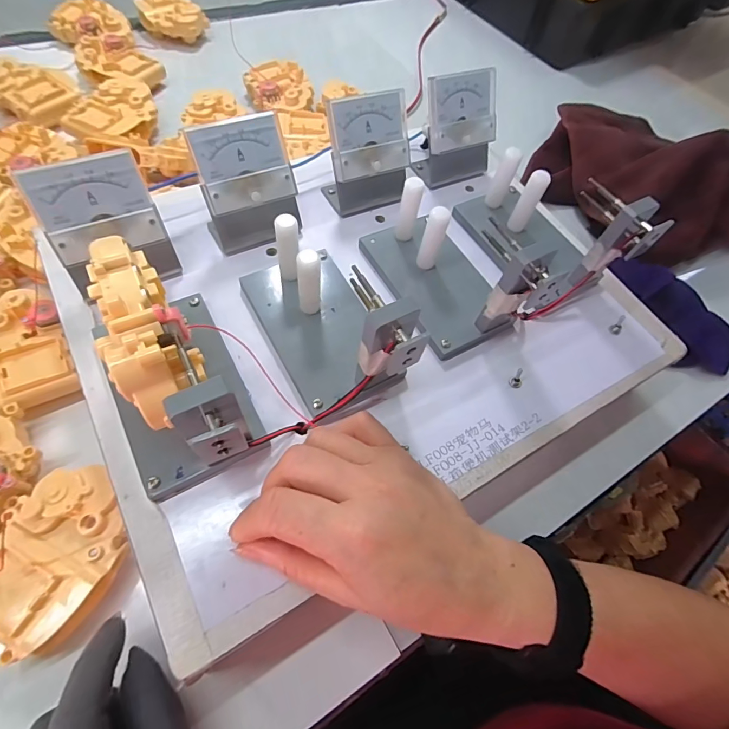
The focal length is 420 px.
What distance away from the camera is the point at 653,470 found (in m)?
1.021

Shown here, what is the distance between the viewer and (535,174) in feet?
1.040

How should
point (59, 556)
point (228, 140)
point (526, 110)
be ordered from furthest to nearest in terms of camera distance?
point (526, 110)
point (228, 140)
point (59, 556)

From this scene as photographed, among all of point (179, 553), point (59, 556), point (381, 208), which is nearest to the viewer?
point (179, 553)

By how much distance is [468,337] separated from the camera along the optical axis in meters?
0.295

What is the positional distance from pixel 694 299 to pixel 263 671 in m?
0.466

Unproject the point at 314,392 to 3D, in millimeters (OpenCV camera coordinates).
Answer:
(-31, 18, 265)

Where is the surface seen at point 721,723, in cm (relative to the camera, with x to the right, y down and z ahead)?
(19.3, 19.4, 22.1)

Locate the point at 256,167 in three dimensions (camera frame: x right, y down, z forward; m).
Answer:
(-0.076, -0.140, 0.297)

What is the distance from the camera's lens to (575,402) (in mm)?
290

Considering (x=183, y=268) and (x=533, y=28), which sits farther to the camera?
(x=533, y=28)

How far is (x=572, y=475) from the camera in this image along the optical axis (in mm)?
342

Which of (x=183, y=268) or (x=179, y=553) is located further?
(x=183, y=268)

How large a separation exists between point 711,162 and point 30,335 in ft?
1.977

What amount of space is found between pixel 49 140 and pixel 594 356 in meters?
0.538

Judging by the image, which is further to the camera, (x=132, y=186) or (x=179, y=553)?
(x=132, y=186)

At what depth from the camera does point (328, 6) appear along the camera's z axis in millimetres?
678

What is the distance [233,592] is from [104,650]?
69mm

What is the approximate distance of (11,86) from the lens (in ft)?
1.457

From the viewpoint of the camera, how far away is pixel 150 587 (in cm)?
21.1

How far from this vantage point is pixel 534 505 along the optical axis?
0.321 meters

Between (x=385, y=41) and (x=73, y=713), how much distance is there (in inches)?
31.95

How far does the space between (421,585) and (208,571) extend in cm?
11.1
